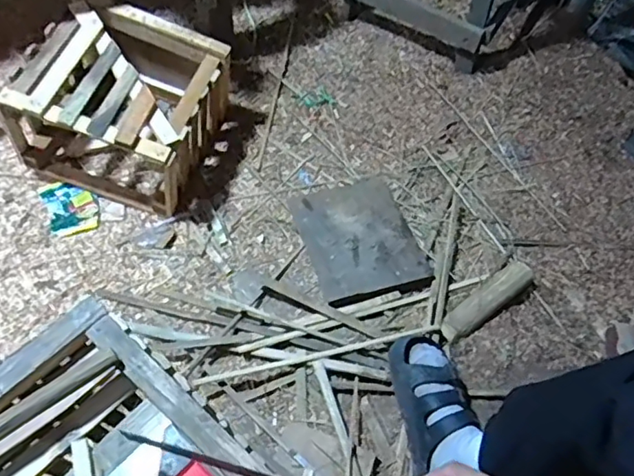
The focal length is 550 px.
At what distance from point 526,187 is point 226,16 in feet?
2.445

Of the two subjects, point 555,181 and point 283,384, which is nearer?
point 283,384

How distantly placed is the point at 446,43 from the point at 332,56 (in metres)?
0.292

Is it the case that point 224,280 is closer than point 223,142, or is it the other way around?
point 224,280

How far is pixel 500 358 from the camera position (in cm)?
97.8

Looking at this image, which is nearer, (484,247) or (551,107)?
(484,247)

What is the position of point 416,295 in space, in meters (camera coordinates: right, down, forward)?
(0.186, 0.108, 1.017)

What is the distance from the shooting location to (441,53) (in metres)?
1.440

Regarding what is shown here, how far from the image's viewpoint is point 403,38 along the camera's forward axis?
148.2 cm

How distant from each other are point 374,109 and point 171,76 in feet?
1.514

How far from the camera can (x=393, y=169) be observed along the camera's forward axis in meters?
1.214

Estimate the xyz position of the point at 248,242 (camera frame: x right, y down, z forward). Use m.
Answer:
(-0.134, 0.010, 1.084)

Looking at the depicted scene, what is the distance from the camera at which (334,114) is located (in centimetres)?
130.1

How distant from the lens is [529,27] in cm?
155.4

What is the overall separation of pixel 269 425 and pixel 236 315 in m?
0.207

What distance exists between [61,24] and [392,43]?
797 mm

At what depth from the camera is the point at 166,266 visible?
1050mm

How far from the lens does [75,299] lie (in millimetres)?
1005

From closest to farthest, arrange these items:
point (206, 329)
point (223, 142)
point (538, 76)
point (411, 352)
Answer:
point (411, 352) → point (206, 329) → point (223, 142) → point (538, 76)

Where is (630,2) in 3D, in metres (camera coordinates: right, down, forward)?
(1.021, -0.761, 1.807)

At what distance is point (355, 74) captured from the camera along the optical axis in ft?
4.575

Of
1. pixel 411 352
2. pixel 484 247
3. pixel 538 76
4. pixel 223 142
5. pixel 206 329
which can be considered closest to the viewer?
pixel 411 352

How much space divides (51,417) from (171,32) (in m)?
0.778
